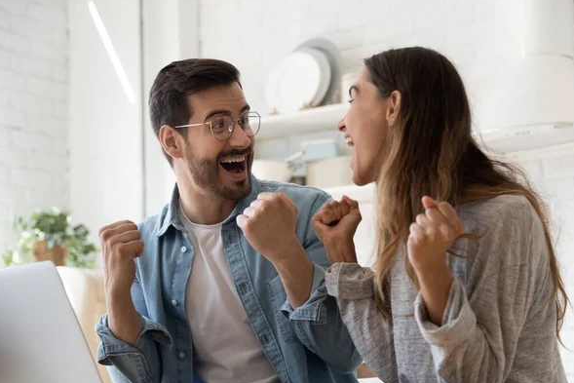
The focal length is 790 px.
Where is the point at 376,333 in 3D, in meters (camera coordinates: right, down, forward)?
(0.15, 0.24, 1.31)

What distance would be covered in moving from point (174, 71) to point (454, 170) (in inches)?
34.2

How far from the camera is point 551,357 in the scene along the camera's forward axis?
1.26 metres

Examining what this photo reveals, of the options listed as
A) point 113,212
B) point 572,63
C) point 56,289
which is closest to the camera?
point 56,289

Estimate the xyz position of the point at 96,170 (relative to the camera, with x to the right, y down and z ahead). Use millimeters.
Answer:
(-931, -105, 3853)

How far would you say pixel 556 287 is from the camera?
1.28 metres

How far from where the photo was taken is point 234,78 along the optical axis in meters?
1.92

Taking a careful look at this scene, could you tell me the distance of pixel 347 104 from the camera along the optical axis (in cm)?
286

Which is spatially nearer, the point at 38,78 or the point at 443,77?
the point at 443,77

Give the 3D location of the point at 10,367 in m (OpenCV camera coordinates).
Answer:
(-0.40, 0.26, 1.14)

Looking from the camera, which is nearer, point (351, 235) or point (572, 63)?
point (351, 235)

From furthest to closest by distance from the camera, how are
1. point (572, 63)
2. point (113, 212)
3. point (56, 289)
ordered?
point (113, 212)
point (572, 63)
point (56, 289)

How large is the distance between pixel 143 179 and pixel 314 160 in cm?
103

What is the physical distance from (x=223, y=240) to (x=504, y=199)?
743mm

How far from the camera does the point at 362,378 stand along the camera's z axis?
2.12 metres

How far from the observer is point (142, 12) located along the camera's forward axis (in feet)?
12.4

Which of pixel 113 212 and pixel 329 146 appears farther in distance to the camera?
pixel 113 212

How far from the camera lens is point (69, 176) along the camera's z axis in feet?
12.9

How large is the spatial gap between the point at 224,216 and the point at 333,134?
1422 millimetres

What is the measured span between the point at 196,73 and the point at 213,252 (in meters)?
0.44

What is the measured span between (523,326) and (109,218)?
284 cm

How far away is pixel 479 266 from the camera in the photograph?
47.8 inches

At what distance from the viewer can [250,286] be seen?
1.71m
